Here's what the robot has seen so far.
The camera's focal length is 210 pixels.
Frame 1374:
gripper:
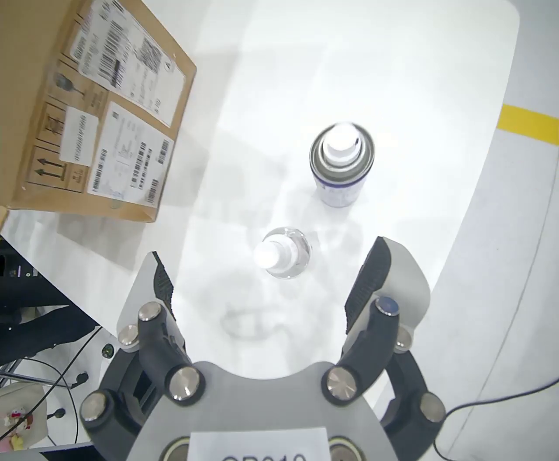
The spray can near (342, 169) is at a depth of 14.2 cm.
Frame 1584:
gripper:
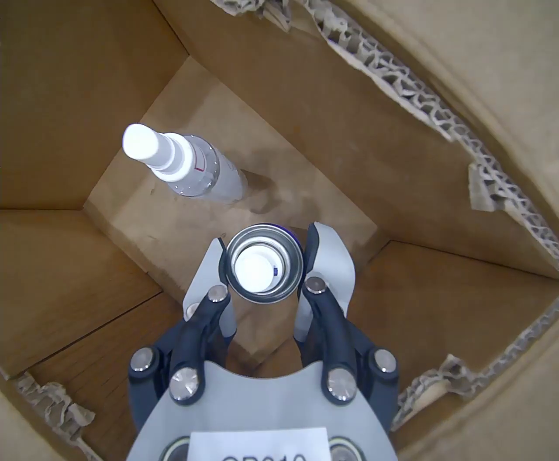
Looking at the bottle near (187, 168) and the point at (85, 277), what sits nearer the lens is the bottle near (187, 168).
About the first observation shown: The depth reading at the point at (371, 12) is 22.4 cm.
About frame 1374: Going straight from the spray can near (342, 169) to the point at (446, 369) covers 84.9 cm.
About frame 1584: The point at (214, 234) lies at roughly 24.8 cm from the camera.
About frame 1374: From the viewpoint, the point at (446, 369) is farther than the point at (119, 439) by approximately 56.7 cm.
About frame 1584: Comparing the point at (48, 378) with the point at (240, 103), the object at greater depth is the point at (240, 103).
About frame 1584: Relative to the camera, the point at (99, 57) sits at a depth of 16.0 cm.
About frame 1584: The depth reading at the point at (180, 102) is 23.7 cm.
